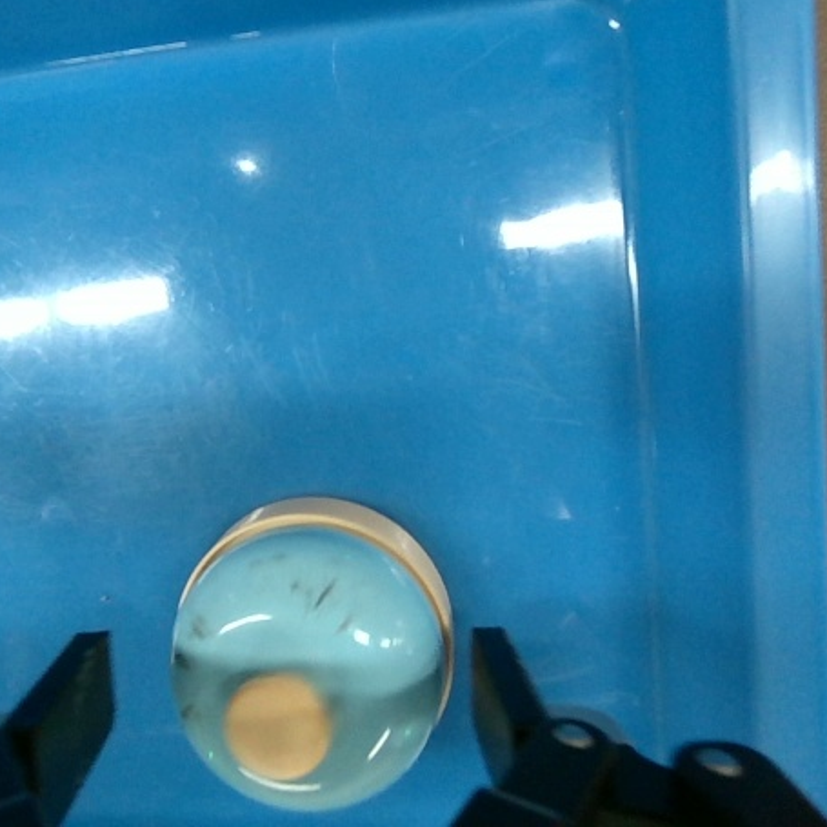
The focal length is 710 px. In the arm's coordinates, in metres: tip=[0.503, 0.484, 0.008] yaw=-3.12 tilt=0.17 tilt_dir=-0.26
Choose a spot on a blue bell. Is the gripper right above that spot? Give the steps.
Blue bell: at (311, 673)
Where the gripper would land: (290, 649)
Error right in the image ~ 0.011 m
Error up in the image ~ 0.009 m (measured parallel to the ground, though from here the point appears below the landing spot)
Image right, in the arm's axes = (cos(yaw), sin(yaw)) = (cos(-3.12), sin(-3.12)) = (-1.000, -0.022)
Image up, in the arm's axes = (-sin(yaw), cos(yaw)) = (0.022, -1.000)
Move = error right * image right + error up * image up = 0.011 * (-1.000, -0.022) + 0.009 * (0.022, -1.000) = (-0.011, -0.009) m
Target = tip + move = (0.503, 0.484) + (-0.011, -0.009) = (0.492, 0.475) m
Length of the move = sqrt((-0.011)**2 + (-0.009)**2) = 0.014 m
Lined up (within 0.02 m)? 0.014 < 0.02, so yes
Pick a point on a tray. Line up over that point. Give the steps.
Tray: at (297, 228)
Where the gripper would land: (290, 649)
Error right in the image ~ 0.002 m
Error up in the image ~ 0.098 m
Image right, in the arm's axes = (cos(yaw), sin(yaw)) = (cos(-3.12), sin(-3.12)) = (-1.000, -0.022)
Image up, in the arm's axes = (-sin(yaw), cos(yaw)) = (0.022, -1.000)
Move = error right * image right + error up * image up = 0.002 * (-1.000, -0.022) + 0.098 * (0.022, -1.000) = (0.000, -0.098) m
Target = tip + move = (0.503, 0.484) + (0.000, -0.098) = (0.503, 0.386) m
Length of the move = sqrt(0.000**2 + (-0.098)**2) = 0.098 m
Already lined up (within 0.02 m)? 0.098 >= 0.02, so no
